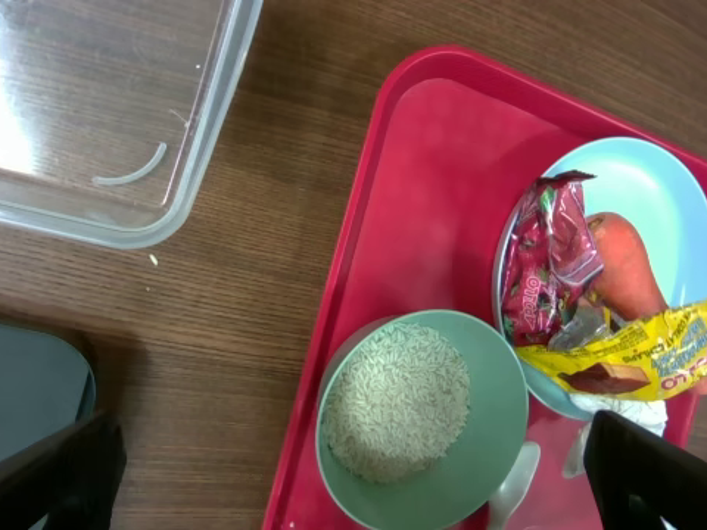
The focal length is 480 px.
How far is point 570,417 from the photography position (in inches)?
11.81

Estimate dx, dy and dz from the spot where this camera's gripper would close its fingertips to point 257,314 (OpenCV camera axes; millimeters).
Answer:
(-53, -7, 166)

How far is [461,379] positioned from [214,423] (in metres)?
0.147

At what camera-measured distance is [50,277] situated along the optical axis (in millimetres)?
229

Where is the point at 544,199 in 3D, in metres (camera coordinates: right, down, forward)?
(0.101, -0.035, 0.251)

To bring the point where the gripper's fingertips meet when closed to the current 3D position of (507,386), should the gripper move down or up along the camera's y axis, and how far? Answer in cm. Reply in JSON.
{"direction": "down", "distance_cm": 3.5}

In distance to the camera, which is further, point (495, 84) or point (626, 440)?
point (495, 84)

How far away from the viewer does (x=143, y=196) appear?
237 mm

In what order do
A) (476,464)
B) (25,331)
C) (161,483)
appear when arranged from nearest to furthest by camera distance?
(25,331) → (161,483) → (476,464)

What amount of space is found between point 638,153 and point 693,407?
19.6cm

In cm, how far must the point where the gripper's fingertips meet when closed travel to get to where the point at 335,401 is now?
17.3

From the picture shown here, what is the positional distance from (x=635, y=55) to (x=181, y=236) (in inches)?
12.59

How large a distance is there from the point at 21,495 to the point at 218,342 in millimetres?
190

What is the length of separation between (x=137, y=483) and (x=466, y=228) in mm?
232

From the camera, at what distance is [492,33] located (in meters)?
0.289

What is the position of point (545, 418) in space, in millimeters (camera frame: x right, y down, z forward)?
(132, 106, 325)

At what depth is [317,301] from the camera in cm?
27.1

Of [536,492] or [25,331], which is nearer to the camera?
[25,331]

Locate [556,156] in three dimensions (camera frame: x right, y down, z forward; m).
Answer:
(0.132, -0.070, 0.309)

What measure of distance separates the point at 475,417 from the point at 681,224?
0.206 meters

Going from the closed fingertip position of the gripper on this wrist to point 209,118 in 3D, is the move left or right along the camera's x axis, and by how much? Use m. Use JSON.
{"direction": "left", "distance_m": 0.045}

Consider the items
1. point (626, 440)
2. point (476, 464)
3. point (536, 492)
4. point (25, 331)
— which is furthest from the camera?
point (536, 492)

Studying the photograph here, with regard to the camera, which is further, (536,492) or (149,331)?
(536,492)

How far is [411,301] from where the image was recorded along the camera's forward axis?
287 mm

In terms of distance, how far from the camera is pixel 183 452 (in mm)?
256

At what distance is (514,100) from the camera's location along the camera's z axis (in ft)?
0.958

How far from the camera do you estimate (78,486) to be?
0.081m
